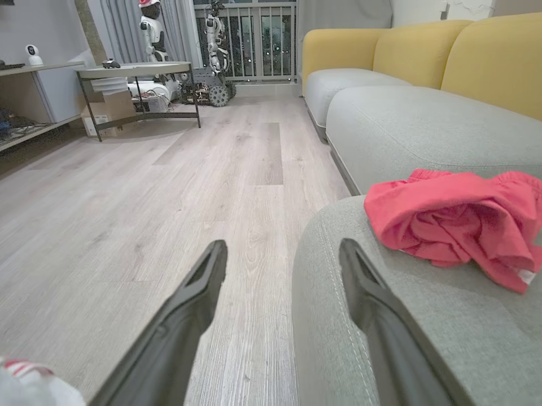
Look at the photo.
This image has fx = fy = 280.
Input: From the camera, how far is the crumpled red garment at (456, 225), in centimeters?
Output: about 27.9cm
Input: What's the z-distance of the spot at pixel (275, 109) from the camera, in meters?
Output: about 2.904m
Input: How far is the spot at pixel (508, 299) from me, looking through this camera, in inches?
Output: about 10.0in
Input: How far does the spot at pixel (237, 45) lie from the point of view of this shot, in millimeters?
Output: about 3715mm
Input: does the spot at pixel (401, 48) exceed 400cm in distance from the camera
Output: no
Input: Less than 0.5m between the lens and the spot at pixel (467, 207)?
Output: yes
